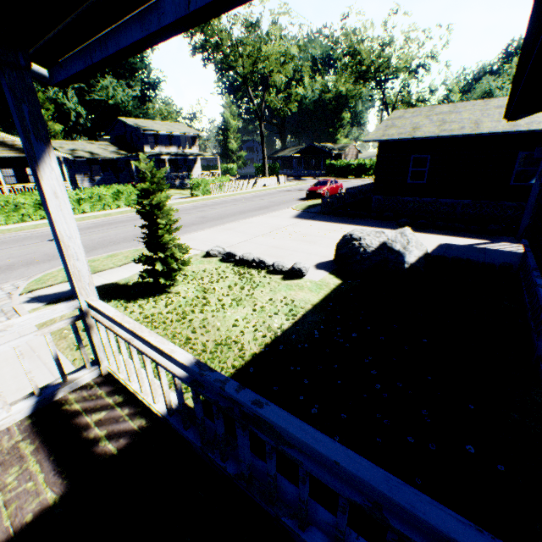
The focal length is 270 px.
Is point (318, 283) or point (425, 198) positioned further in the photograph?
point (425, 198)

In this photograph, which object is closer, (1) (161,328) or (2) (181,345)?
(2) (181,345)

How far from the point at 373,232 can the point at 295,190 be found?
2526 cm

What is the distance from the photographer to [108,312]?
2.86 meters

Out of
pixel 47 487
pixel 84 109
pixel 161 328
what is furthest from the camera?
pixel 84 109

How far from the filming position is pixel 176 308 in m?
7.01

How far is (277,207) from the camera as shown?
2148 cm

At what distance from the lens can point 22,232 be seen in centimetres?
1584

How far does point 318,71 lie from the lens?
73.3 meters

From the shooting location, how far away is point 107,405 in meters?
3.08

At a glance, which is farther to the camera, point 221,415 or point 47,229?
point 47,229

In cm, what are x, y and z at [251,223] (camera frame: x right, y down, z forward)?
(-117, -278, 1600)

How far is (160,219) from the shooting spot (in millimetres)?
7469

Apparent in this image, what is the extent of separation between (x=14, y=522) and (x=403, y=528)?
281 cm

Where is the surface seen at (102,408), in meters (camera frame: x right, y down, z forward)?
(-1.90, 1.54, 3.04)

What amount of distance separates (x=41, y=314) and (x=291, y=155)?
6751cm

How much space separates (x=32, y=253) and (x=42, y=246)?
44.2 inches

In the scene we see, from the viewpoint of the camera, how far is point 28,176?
29156mm

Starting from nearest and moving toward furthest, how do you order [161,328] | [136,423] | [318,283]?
[136,423], [161,328], [318,283]

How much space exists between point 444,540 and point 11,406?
408 centimetres

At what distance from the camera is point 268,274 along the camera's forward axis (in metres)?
9.04

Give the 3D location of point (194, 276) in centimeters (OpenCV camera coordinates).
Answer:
(-251, 18, 888)

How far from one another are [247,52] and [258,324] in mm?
37669
